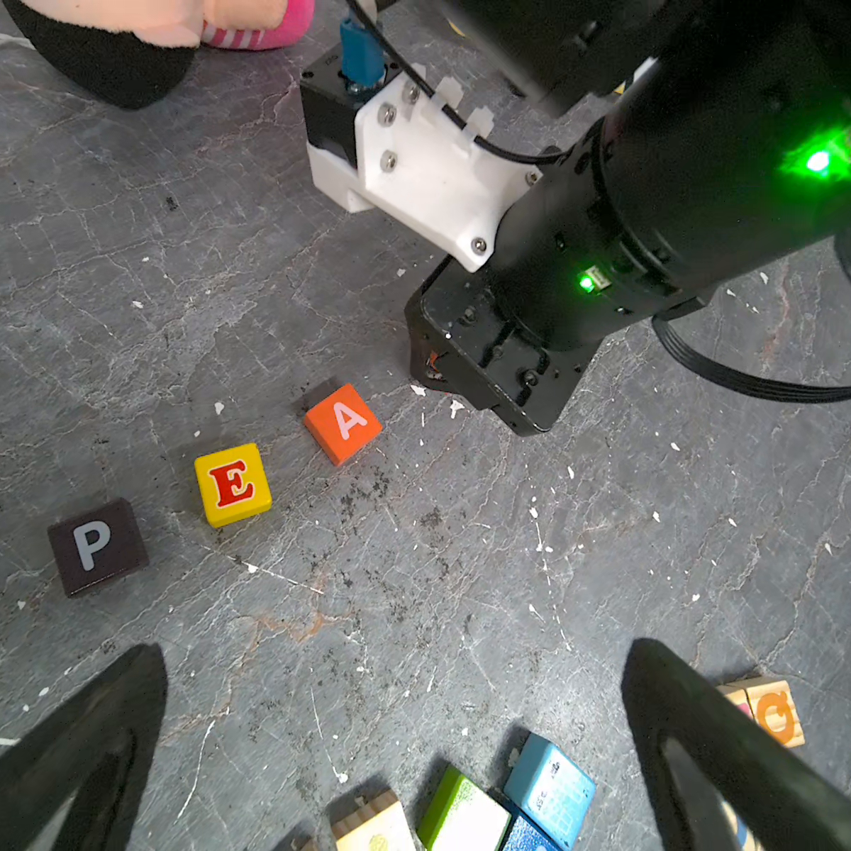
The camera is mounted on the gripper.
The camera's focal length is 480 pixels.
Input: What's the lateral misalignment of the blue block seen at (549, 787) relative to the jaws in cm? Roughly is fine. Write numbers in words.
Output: right: seven centimetres
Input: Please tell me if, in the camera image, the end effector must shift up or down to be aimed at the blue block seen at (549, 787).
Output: down
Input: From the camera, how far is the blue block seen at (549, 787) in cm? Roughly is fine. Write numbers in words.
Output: twenty-one centimetres
